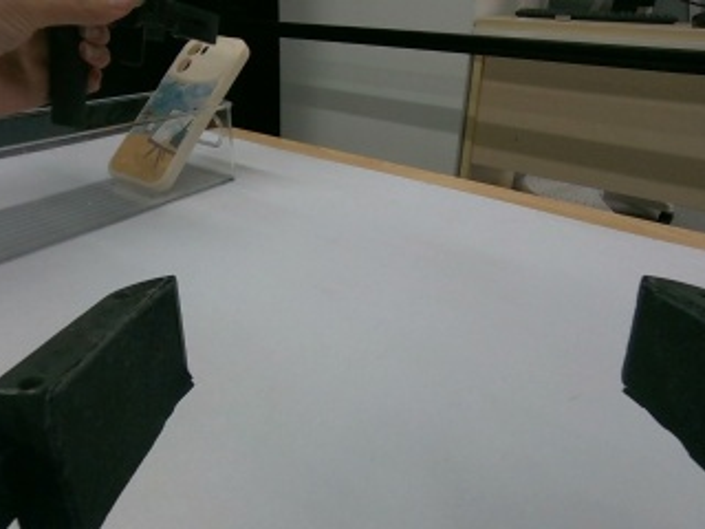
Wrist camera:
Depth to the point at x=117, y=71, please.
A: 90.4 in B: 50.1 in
B

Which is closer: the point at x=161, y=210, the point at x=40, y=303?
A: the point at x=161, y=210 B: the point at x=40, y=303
B

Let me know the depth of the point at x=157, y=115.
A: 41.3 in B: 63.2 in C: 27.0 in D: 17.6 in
D

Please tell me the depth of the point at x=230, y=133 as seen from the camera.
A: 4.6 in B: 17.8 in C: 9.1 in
B

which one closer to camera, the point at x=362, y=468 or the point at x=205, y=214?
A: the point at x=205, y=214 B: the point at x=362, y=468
B

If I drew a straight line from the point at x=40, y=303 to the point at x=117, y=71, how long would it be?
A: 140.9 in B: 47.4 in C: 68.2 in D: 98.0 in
B

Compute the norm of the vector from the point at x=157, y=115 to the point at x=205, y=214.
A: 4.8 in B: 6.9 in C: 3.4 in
A

